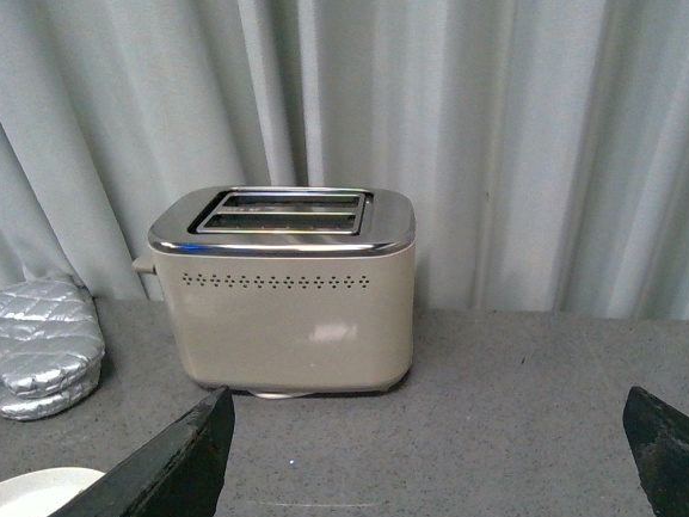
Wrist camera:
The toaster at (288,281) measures 9.3 inches across.
